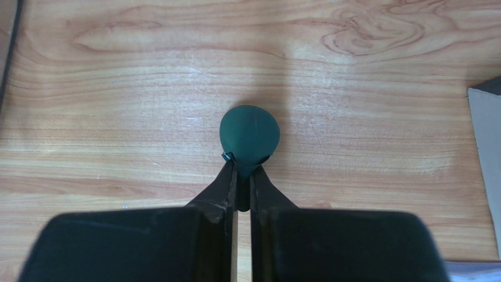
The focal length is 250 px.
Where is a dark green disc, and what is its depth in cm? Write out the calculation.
Position in the image: (249, 134)
Edge pixels: (223, 116), (267, 159)
Size in the image = sqrt((267 - 223)^2 + (159 - 116)^2) = 62 px
Actual size: about 3.2 cm
Depth = focal length * actual size / size in the image = 250 * 3.2 / 62 = 12.9 cm
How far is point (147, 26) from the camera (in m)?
0.125
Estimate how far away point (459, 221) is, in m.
0.156
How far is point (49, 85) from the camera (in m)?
0.141
